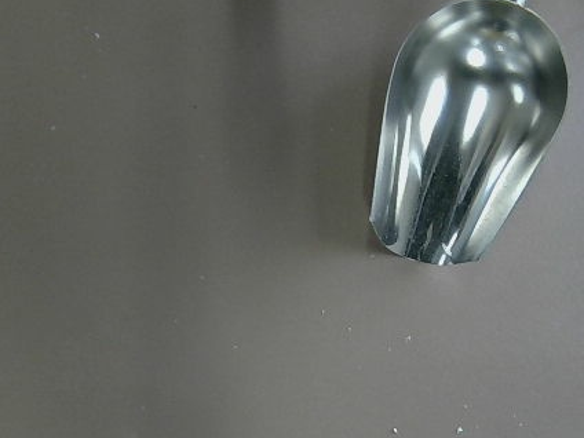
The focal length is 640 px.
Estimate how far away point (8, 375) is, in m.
0.35
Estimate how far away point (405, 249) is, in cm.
36.4
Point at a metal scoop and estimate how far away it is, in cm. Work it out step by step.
Location: (478, 87)
Opposite edges: (393, 73), (563, 107)
Size in pixels = sqrt((563 - 393)^2 + (107 - 73)^2) = 173 px
Physical size: about 9.5 cm
Distance = focal length * physical size / size in pixels = 640 * 9.5 / 173 = 35.1 cm
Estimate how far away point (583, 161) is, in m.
0.39
